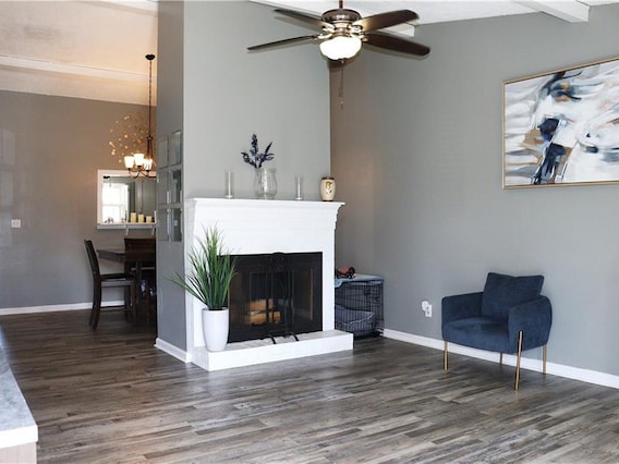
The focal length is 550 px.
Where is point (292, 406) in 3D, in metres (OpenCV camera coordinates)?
(-0.11, 1.13, 3.53)

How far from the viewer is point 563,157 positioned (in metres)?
4.23

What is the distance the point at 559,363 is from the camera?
14.1 ft

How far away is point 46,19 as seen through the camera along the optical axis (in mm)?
5384

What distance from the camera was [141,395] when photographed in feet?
12.3

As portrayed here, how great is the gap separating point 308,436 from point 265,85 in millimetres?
3280

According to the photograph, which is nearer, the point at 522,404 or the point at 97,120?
the point at 522,404

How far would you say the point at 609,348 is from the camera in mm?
3994

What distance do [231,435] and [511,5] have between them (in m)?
3.82

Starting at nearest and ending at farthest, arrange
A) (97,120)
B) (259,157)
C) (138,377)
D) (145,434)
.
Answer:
(145,434) → (138,377) → (259,157) → (97,120)

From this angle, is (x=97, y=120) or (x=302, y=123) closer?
(x=302, y=123)

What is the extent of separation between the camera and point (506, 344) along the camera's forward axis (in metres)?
3.93

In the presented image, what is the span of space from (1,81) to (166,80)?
11.3ft

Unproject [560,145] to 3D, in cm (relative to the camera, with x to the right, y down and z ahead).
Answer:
(195, -67, 425)

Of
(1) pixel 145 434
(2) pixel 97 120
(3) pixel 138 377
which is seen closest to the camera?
(1) pixel 145 434

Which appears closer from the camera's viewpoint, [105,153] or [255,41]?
[255,41]

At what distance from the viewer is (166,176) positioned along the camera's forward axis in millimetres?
5085

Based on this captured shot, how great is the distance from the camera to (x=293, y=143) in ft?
17.4

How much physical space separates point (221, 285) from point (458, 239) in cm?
221

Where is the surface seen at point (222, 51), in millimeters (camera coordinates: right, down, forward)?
(-766, -1595, 4841)

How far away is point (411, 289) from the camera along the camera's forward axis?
5.53 m

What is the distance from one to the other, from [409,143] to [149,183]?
4.51 m

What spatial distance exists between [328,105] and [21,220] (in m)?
4.66
